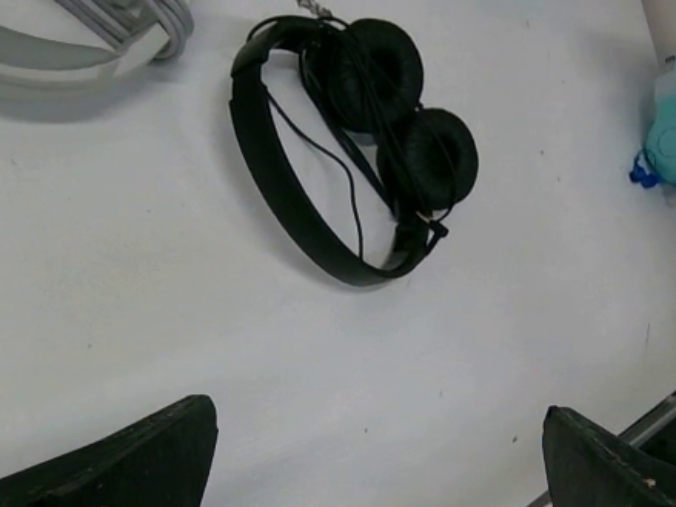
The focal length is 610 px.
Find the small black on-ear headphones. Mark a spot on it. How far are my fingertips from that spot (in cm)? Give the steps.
Where the fingertips would meet: pixel (375, 412), depth ≈ 14.9 cm
Small black on-ear headphones: pixel (361, 68), depth ≈ 36.4 cm
Forward = object depth - fingertip depth = 36.4 - 14.9 = 21.5 cm
Right of the fingertips ≈ -1.8 cm
Down from the fingertips ≈ -18.3 cm
Distance = √(forward² + right² + down²) = √(21.5² + (-1.8)² + (-18.3)²) = 28.3 cm
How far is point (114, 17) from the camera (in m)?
0.30
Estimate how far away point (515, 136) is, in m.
0.53
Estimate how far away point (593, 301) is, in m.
0.58
